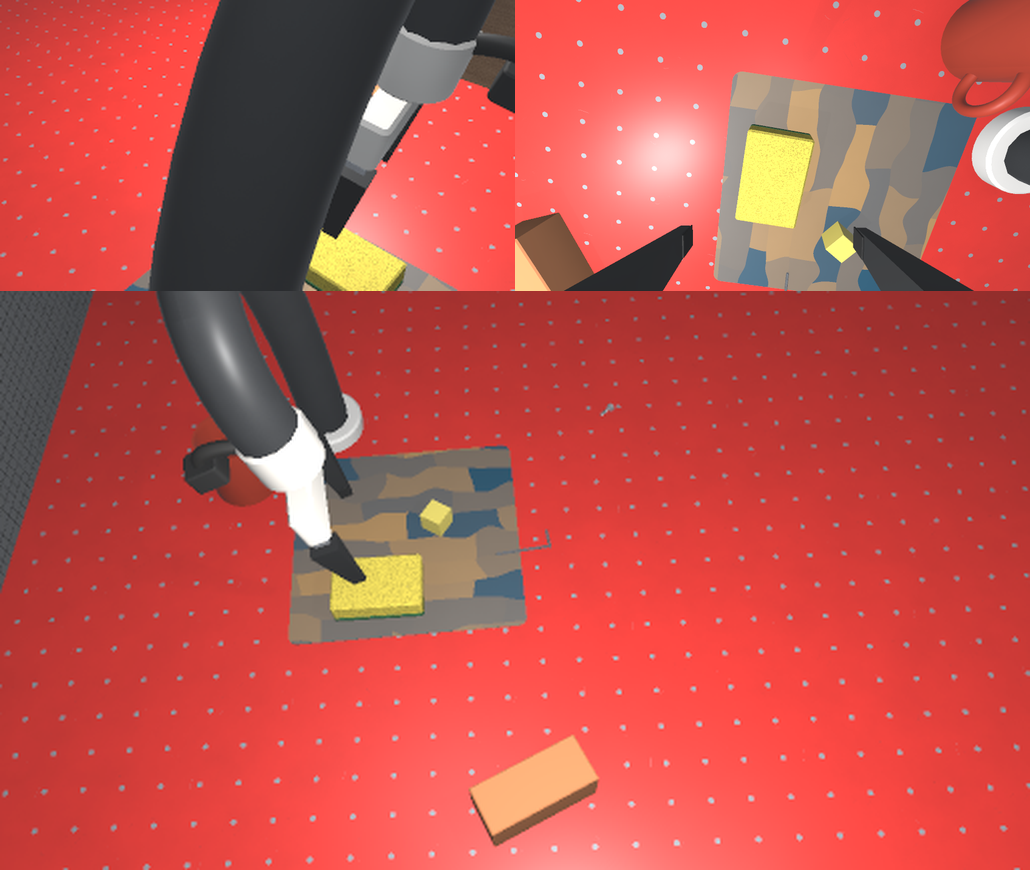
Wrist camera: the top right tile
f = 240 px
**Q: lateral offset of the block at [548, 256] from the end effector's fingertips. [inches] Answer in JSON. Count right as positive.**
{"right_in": -9.8}

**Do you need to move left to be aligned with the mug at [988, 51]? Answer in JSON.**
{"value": false}

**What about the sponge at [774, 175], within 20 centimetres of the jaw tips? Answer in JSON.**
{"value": true}

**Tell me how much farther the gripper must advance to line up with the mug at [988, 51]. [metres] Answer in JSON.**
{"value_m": 0.040}

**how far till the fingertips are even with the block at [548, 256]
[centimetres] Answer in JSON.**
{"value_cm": 10.8}

